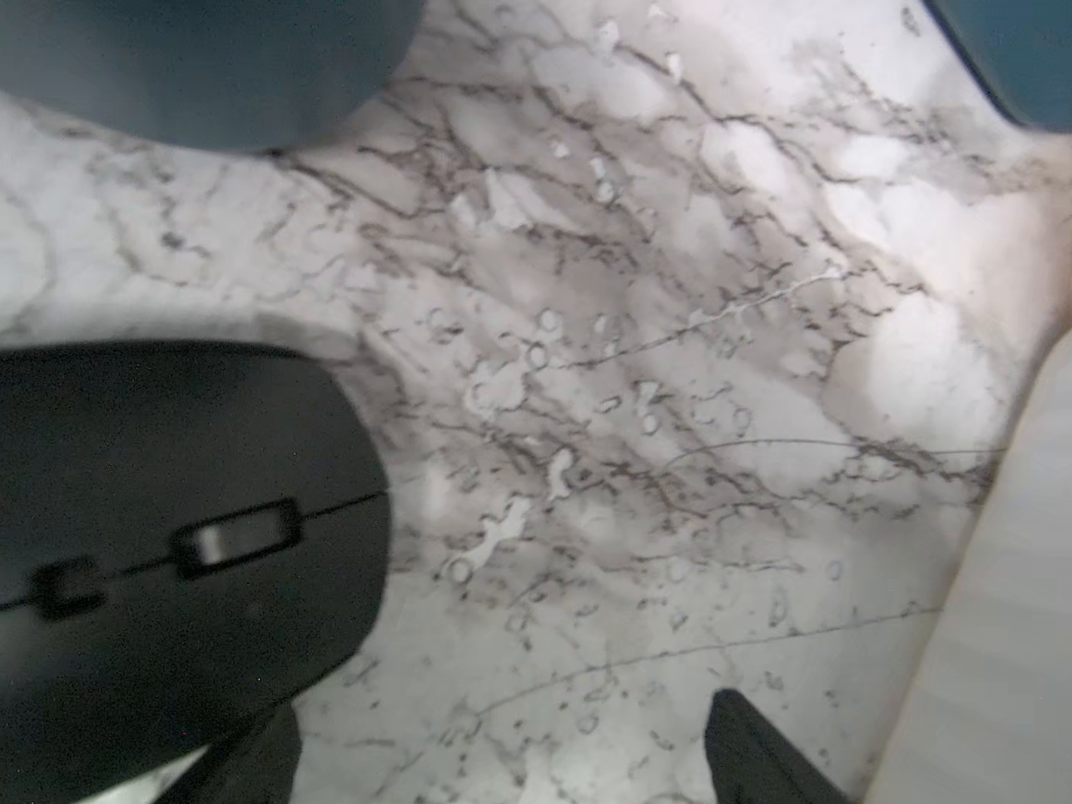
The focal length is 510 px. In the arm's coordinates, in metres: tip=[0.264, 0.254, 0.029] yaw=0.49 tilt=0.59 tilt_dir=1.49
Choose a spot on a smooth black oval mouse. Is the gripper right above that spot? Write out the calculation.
Smooth black oval mouse: at (78, 566)
Spot straight below the gripper: (486, 691)
Gap right in the picture ≈ -0.066 m
Gap up in the picture ≈ 0.034 m
Picture right, in the arm's axes = (cos(yaw), sin(yaw)) = (cos(0.49), sin(0.49)) = (0.882, 0.471)
Picture up, in the arm's axes = (-sin(yaw), cos(yaw)) = (-0.471, 0.882)
Move = gap right × picture right + gap up × picture up = -0.066 × (0.882, 0.471) + 0.034 × (-0.471, 0.882) = (-0.074, -0.001) m
New position = tip + move = (0.264, 0.254) + (-0.074, -0.001) = (0.190, 0.253) m
Length of the move = √((-0.074)² + (-0.001)²) = 0.074 m
Lined up (within 0.02 m)? 0.074 ≥ 0.02, so no
